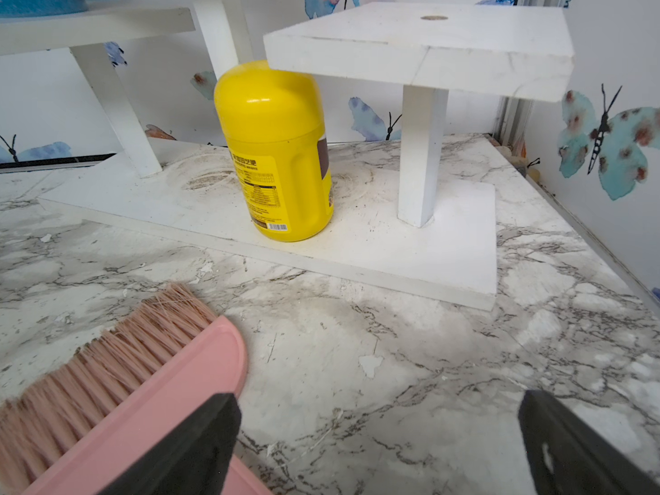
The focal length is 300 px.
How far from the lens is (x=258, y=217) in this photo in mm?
245

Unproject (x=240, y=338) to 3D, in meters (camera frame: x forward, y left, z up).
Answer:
(0.210, 0.057, -0.056)

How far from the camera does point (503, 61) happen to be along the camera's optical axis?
0.114 m

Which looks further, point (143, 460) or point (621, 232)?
point (621, 232)

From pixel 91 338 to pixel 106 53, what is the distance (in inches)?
8.90

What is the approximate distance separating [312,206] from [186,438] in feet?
0.590

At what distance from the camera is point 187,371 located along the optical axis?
201 millimetres

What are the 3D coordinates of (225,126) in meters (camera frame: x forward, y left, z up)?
(0.209, 0.067, 0.075)

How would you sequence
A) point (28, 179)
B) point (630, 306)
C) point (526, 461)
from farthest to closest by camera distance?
point (28, 179) > point (630, 306) > point (526, 461)

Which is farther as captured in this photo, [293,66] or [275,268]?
[275,268]

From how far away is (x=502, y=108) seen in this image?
1.447ft

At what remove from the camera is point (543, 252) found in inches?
9.71

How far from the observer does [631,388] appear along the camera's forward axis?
0.533 feet

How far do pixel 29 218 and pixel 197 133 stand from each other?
0.715ft

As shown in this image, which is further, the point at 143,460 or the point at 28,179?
the point at 28,179

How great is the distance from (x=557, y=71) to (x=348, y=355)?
0.177m

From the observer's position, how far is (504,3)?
36.7cm

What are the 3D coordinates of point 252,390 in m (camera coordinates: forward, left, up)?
(0.192, 0.045, -0.080)

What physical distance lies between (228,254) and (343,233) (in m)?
0.104

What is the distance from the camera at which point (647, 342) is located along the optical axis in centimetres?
18.0

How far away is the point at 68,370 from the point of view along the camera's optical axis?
0.696 ft

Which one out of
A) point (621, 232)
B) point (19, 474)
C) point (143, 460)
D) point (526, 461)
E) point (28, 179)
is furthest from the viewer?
point (28, 179)

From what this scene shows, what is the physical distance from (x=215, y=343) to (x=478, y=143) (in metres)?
0.398
